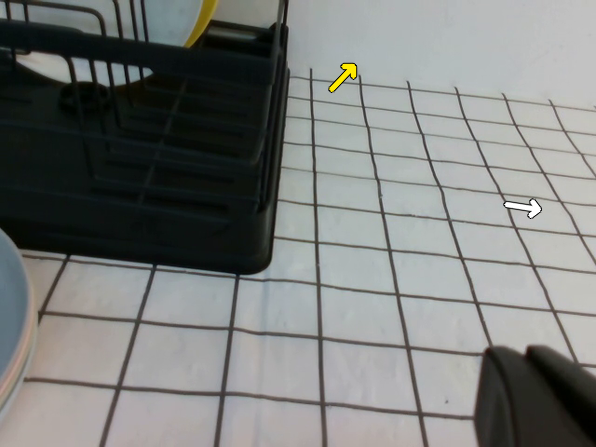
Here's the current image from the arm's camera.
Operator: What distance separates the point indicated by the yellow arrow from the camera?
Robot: ~605 millimeters
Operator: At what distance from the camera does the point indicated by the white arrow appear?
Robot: ~465 millimeters
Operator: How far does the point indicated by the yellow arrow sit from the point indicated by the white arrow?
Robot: ~252 millimeters
